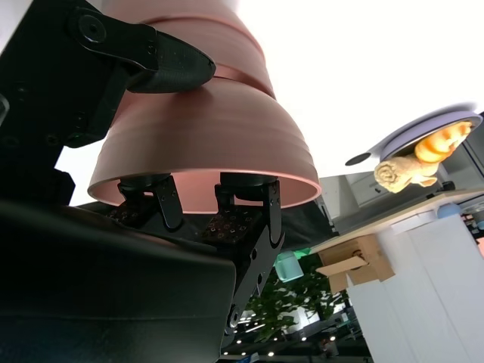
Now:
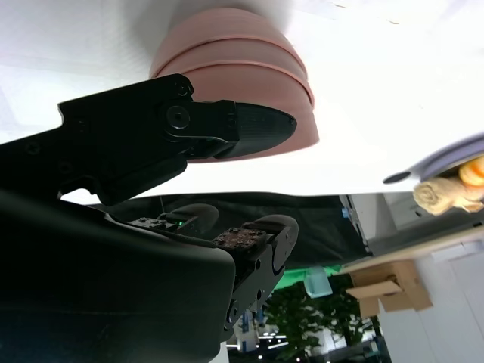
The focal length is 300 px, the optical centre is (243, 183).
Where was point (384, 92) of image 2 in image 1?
[343, 76]
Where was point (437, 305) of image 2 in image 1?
[399, 274]
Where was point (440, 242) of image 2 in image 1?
[399, 215]
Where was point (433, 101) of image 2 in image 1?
[390, 83]
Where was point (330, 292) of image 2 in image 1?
[301, 274]
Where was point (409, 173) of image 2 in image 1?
[369, 154]
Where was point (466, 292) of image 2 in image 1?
[423, 258]
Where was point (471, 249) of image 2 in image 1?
[426, 218]
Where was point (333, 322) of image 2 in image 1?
[306, 300]
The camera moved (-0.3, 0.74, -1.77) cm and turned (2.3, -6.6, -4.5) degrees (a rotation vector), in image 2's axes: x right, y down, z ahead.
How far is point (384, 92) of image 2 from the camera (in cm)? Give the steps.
Same point in image 1: (343, 76)
Lens distortion: small
Corrected for the turn = (343, 76) rotated by (-2.3, 6.6, 4.5) degrees = (390, 94)
Shift in x = 390 − 384 = 6 px, too small to triangulate
Depth by eye ≈ 34.7 cm
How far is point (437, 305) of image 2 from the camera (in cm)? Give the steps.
Same point in image 1: (399, 274)
Lens distortion: small
Corrected for the turn = (399, 274) rotated by (-2.3, 6.6, 4.5) degrees = (440, 309)
Shift in y = 309 − 305 = 4 px, too small to triangulate
Depth by eye ≈ 179.0 cm
